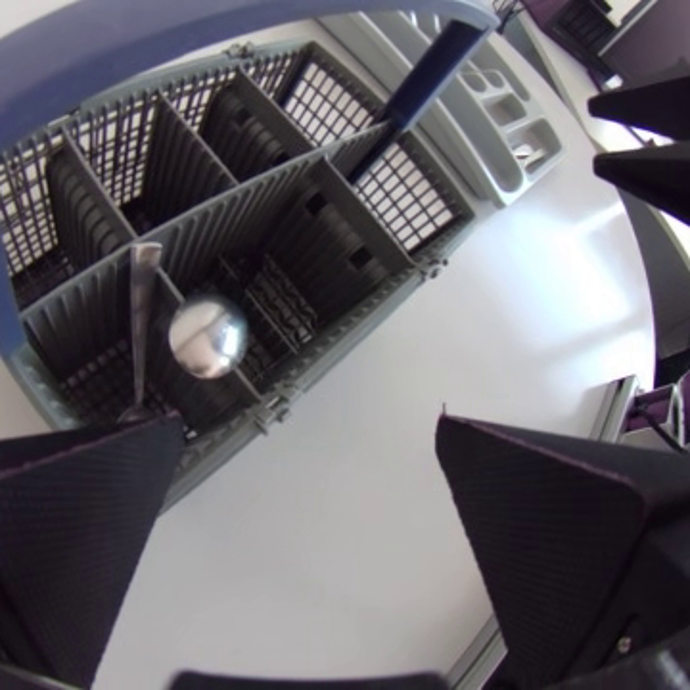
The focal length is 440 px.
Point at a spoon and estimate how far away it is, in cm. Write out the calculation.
Pixel: (204, 336)
Edges: (171, 319), (245, 356)
Apparent span = √((245 - 171)² + (356 - 319)²) = 83 px
True span ≈ 2.9 cm
Distance from the camera = focal length × true span / apparent span = 440 × 2.9 / 83 = 15.4 cm
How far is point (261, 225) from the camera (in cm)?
22.3
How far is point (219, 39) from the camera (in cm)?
6.9
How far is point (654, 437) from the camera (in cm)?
31.6
